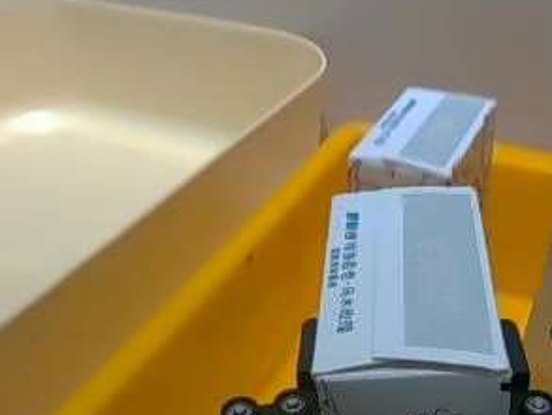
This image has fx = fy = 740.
the spot at (161, 151)/the carton at (409, 314) closer to camera = the carton at (409, 314)
the spot at (91, 44) depth = 47.7 centimetres
the spot at (14, 223) distance from lens = 40.5 centimetres
distance the spot at (276, 206) to the carton at (409, 314) = 13.2 centimetres
